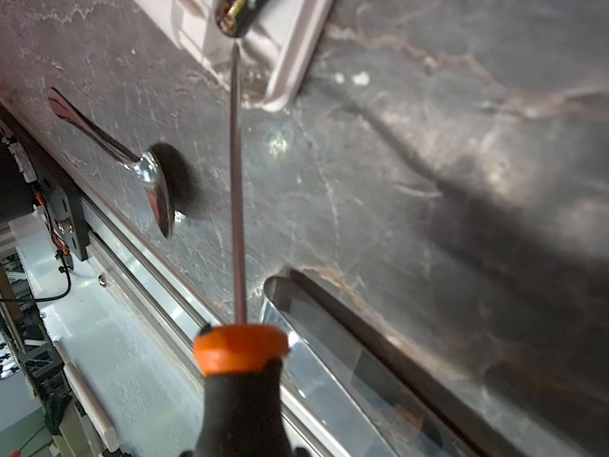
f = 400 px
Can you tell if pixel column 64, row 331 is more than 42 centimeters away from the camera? yep
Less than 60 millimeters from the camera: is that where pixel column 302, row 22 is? nope
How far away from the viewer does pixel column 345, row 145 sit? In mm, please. 107
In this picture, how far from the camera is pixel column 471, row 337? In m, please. 0.103
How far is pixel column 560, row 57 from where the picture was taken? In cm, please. 7.4
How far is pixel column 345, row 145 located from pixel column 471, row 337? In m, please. 0.053
